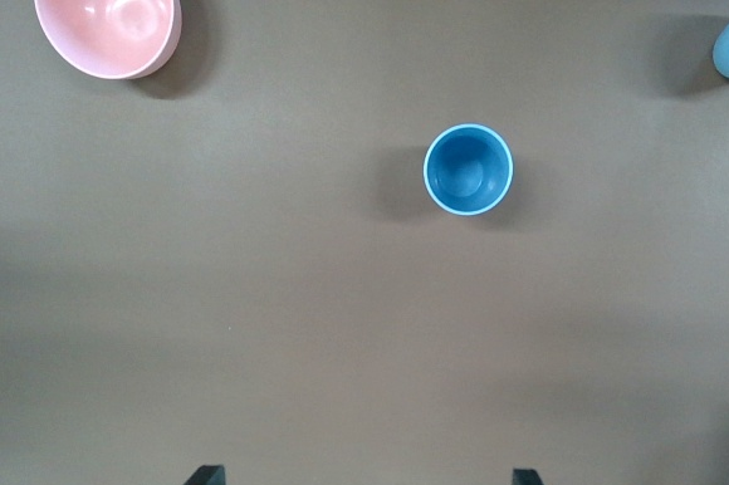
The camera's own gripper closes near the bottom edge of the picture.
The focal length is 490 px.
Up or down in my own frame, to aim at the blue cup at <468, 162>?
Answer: up
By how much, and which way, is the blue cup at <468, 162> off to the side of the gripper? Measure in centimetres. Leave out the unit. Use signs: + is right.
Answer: 8.3
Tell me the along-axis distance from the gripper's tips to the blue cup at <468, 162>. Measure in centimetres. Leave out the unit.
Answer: 38.6
